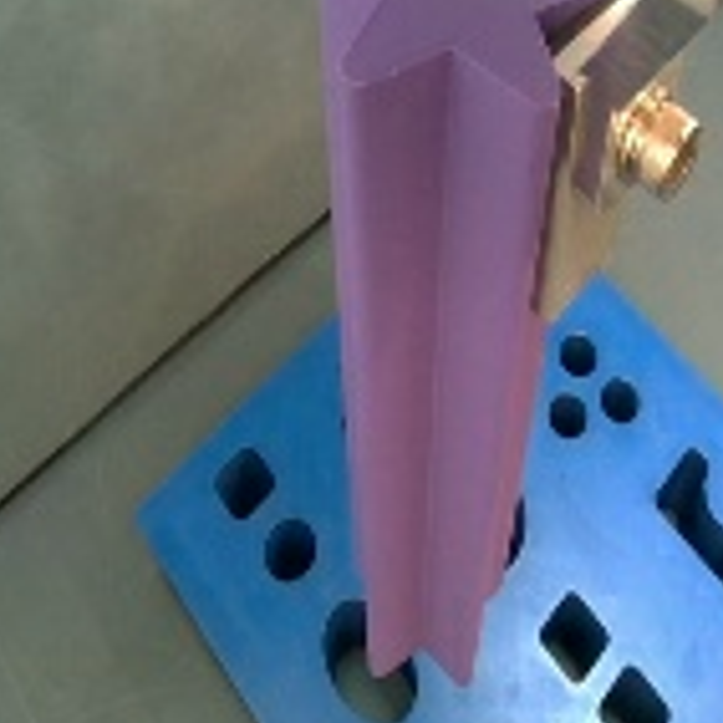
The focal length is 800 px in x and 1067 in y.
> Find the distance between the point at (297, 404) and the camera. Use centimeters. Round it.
About 38 cm.
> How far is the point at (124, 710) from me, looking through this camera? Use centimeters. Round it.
Approximately 38 cm.
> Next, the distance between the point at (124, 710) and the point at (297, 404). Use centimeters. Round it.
13 cm
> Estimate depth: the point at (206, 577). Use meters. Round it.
Approximately 0.35 m.
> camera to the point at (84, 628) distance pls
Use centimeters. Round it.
It's roughly 39 cm from the lens.
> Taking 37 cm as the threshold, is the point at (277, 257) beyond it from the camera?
yep
